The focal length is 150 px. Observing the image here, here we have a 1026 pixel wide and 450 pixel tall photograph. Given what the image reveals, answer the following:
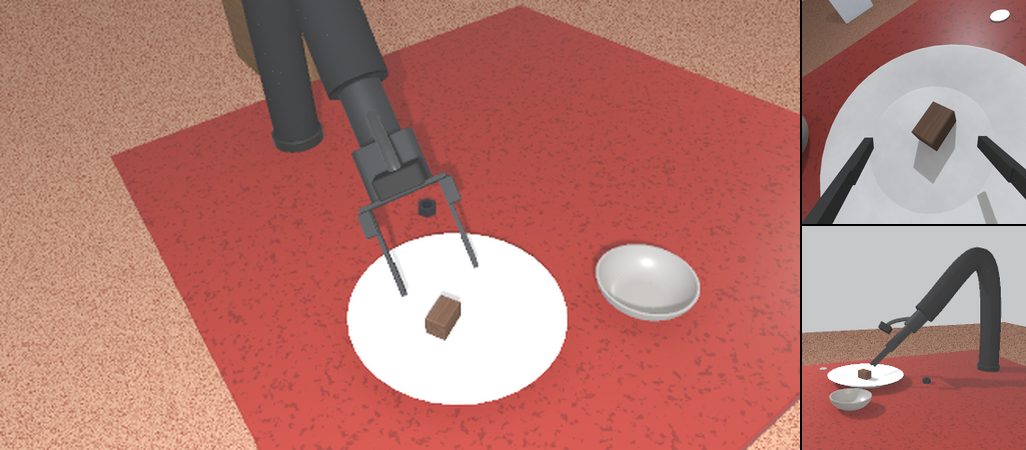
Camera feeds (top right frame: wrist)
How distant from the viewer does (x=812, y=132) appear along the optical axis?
0.24m

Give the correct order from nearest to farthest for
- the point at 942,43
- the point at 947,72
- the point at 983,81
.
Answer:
the point at 983,81 → the point at 947,72 → the point at 942,43

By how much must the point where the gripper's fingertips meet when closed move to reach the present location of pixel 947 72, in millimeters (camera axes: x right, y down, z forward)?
(35, -77, 76)

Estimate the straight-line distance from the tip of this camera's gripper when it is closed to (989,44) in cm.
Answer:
17.5

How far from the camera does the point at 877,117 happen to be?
20.5 centimetres

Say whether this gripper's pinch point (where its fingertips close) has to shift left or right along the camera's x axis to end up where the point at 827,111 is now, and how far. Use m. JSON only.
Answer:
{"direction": "left", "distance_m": 0.160}

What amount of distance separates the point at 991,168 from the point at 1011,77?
0.09 meters

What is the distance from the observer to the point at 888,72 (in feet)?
0.71

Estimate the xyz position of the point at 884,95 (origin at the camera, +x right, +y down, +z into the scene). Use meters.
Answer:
(-0.042, -0.024, 0.214)

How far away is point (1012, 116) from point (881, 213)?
0.16m

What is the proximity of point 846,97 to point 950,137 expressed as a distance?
19.1 centimetres

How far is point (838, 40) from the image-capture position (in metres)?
1.81

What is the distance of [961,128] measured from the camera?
6.34 inches

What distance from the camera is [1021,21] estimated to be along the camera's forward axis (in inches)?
8.05

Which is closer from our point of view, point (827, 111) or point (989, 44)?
point (989, 44)

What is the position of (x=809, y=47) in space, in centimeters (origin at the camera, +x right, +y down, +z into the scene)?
(-143.5, -88.6, 200.7)

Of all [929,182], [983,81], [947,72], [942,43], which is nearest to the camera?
[929,182]

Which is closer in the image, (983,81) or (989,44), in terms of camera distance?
(983,81)

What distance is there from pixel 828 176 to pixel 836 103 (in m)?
0.13

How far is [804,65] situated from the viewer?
1811 millimetres

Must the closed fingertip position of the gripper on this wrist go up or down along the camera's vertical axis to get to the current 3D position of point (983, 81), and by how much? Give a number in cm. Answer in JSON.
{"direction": "up", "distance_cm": 5.9}

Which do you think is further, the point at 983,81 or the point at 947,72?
the point at 947,72

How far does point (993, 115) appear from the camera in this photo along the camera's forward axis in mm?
155

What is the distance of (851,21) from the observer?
194.1 centimetres

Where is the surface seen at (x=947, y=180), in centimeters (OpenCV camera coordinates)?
(3.3, 6.7, 14.3)

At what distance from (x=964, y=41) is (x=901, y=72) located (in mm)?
108

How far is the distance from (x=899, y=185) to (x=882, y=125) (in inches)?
3.04
